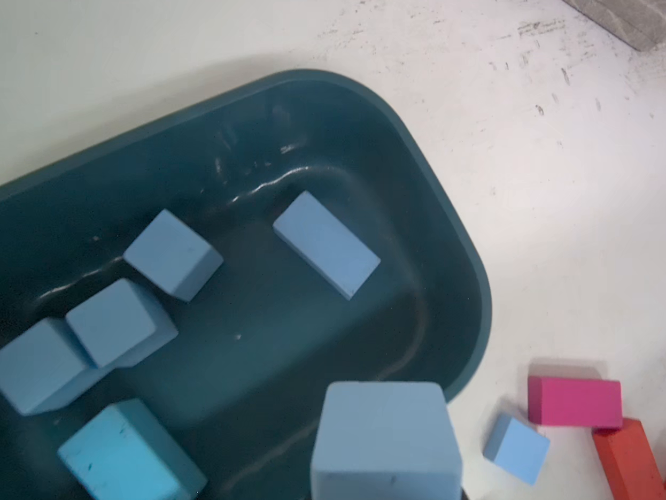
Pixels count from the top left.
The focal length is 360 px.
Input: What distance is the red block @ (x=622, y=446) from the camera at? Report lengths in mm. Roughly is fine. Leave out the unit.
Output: 235
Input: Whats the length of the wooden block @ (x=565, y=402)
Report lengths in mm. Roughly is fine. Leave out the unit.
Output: 62
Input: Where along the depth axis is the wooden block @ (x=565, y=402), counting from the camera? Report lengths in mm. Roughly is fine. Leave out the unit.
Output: 232
